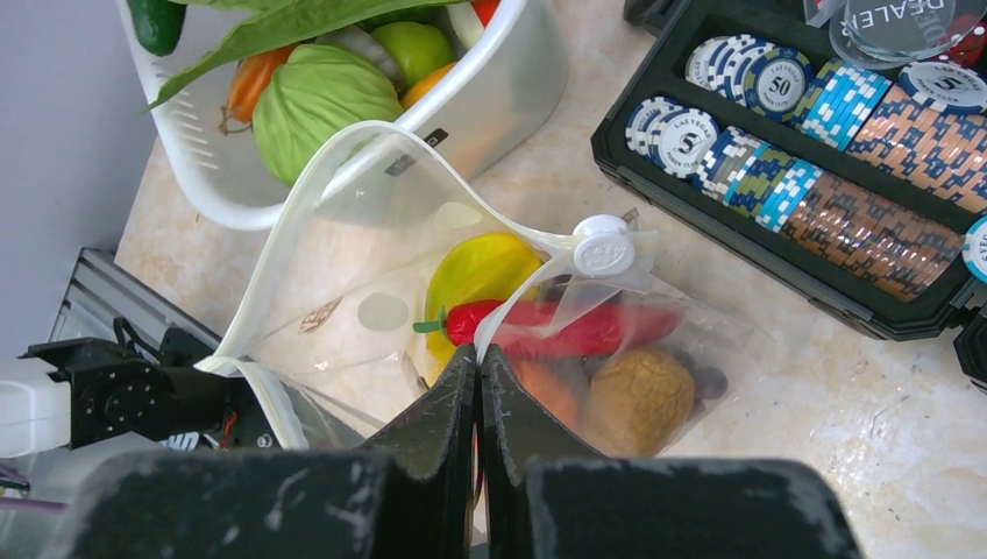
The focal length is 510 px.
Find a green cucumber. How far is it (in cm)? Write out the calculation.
Pixel: (162, 26)
Opposite edges: (134, 28), (182, 28)
Span in pixels = 182 - 134 = 48 px
True span ≈ 3.1 cm
Distance = focal length × true span / span in pixels = 510 × 3.1 / 48 = 32.9 cm
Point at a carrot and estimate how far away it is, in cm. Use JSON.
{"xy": [255, 70], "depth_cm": 35.1}
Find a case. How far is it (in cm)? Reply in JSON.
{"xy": [724, 226], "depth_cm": 28.3}
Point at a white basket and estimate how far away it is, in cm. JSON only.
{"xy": [491, 101], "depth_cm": 29.7}
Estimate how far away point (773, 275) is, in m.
0.296
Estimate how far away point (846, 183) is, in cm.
25.1
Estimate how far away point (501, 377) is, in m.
0.112
